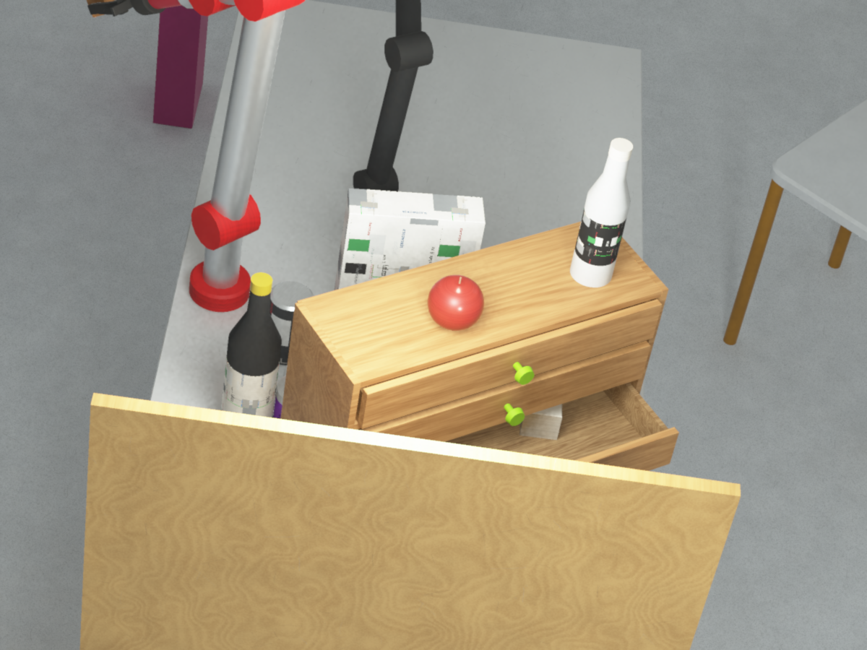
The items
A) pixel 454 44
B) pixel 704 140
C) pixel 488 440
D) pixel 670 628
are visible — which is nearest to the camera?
pixel 670 628

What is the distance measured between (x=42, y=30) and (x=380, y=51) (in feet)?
4.36

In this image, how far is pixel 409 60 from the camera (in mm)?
3391

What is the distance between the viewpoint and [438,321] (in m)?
3.02

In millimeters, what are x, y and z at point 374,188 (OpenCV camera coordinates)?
(-94, -218, 3601)

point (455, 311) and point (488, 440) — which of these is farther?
point (488, 440)

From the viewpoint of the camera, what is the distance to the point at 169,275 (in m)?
4.57

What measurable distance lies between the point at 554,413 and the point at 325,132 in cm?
86.3

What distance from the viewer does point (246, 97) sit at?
10.541ft

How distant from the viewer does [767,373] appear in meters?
4.59

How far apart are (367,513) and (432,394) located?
1.181 feet

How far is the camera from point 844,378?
461.2 cm

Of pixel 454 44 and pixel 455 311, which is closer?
pixel 455 311

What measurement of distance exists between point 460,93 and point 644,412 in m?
0.95

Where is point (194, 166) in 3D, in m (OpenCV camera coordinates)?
(-0.512, -0.340, 4.831)

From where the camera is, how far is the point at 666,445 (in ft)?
10.56

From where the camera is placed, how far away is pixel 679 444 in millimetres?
4406

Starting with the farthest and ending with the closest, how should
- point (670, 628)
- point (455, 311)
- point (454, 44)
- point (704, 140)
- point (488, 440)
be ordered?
point (704, 140), point (454, 44), point (488, 440), point (455, 311), point (670, 628)

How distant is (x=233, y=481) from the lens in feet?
8.79

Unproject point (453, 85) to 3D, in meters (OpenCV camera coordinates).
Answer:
(0.035, -0.427, 4.015)

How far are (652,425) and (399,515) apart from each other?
2.174 feet

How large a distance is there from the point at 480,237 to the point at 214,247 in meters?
0.42
